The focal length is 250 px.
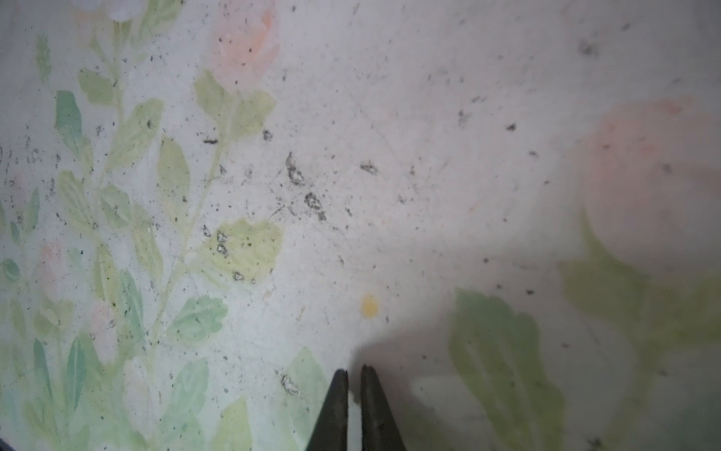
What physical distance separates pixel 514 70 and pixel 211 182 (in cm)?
13.2

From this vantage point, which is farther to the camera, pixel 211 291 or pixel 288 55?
pixel 211 291

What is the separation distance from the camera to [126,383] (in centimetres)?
15.8

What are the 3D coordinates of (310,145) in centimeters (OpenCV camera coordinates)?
(-1.8, -3.6, 10.5)

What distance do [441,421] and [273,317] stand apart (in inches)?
2.99

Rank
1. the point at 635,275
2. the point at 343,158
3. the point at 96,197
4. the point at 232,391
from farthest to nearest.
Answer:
1. the point at 96,197
2. the point at 232,391
3. the point at 343,158
4. the point at 635,275

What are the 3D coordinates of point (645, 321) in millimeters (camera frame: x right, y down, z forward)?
(78, 20, 67)

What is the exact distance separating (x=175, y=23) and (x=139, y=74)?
37mm

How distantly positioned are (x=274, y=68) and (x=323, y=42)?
0.081 feet

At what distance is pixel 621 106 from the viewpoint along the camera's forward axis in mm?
68

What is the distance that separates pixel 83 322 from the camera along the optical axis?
0.176m

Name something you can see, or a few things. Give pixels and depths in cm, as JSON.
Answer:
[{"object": "tabletop", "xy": [389, 156], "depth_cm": 9.2}]

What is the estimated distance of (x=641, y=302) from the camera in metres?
0.067

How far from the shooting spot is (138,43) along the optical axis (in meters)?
0.146

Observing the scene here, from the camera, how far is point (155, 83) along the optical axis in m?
0.142

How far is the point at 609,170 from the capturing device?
0.228 feet

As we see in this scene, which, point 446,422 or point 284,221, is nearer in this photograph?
point 446,422

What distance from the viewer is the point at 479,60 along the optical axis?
8.1 centimetres
